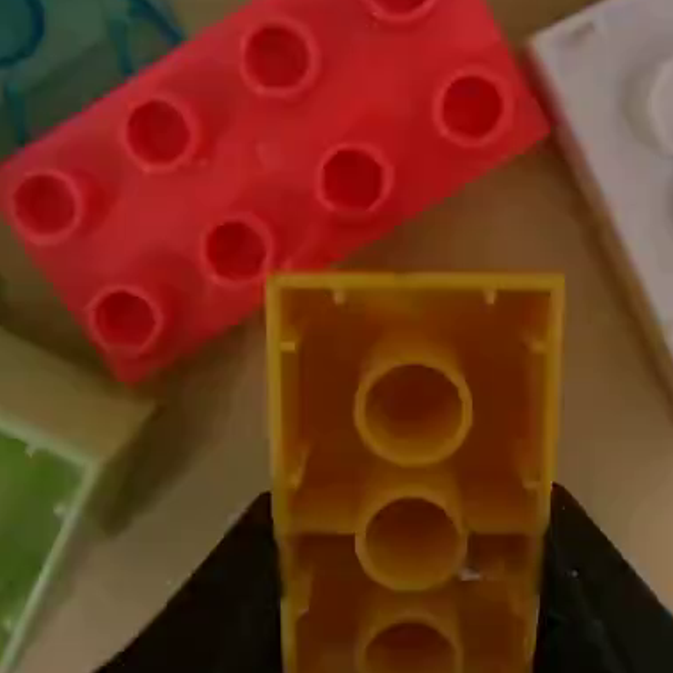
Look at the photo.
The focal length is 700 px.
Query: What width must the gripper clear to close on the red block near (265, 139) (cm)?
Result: 3.1 centimeters, roughly.
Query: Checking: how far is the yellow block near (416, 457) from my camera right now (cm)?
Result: It's 7.9 centimeters away.
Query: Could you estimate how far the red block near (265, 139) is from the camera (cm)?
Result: It's about 8.3 centimeters away.
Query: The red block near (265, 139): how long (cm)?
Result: Around 6.2 centimeters long.
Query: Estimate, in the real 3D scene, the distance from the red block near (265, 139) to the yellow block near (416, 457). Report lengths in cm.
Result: Looks like 4.1 centimeters.
